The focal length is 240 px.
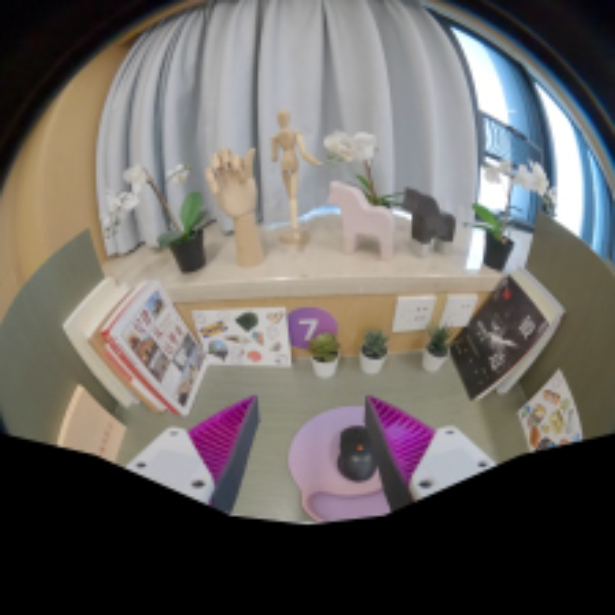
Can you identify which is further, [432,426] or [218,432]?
[432,426]

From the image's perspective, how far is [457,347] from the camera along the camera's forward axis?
0.51 m

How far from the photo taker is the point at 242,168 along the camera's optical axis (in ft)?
1.21

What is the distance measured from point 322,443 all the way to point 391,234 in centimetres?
41.7

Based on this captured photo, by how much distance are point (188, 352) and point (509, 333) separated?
70.5cm

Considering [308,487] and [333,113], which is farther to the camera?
[333,113]

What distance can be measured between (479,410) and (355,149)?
62.3cm

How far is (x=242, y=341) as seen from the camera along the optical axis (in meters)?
0.52

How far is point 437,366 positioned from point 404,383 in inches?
3.41

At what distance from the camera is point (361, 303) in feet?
1.54

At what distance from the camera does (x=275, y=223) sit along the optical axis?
0.71 metres

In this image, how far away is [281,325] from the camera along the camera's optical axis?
19.51 inches

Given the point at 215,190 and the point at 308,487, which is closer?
the point at 308,487

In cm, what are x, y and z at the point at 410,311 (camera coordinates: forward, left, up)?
(47.0, -21.3, -1.0)

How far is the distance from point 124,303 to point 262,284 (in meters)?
0.28

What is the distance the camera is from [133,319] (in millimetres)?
352

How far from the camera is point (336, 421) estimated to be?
418 millimetres

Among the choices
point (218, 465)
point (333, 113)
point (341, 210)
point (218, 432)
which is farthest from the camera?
point (333, 113)

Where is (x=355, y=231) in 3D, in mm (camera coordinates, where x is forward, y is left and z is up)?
(474, -98, 154)

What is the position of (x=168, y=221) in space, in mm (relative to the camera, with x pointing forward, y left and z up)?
(662, 461, 284)

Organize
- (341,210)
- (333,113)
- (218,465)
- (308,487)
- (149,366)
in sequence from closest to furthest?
(218,465)
(308,487)
(149,366)
(341,210)
(333,113)

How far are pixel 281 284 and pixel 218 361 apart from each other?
0.869 feet

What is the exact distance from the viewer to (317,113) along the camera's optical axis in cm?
55.3
